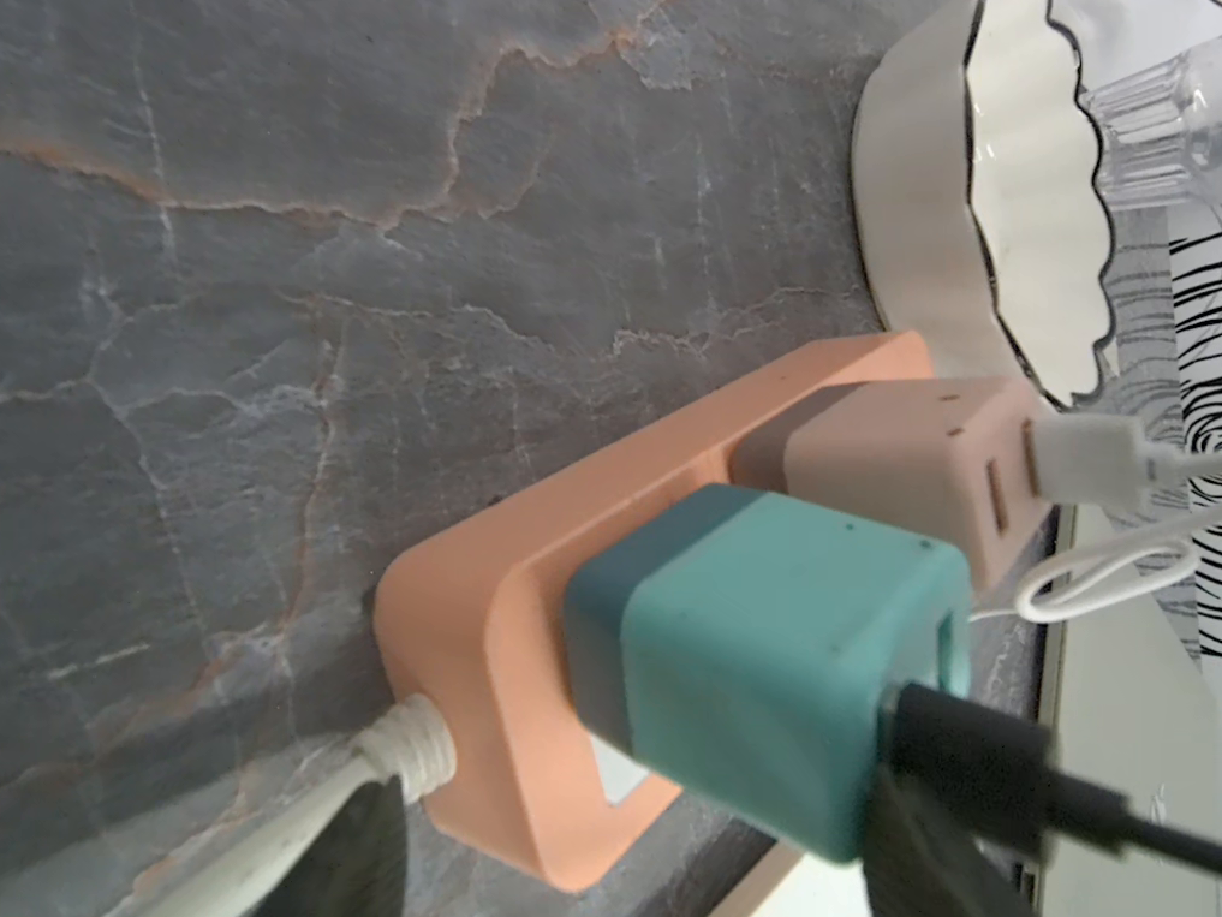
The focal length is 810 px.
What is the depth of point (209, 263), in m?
0.12
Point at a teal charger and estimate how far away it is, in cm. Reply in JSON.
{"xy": [759, 615], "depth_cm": 10.2}
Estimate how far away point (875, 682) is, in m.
0.09
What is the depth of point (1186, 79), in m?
0.41
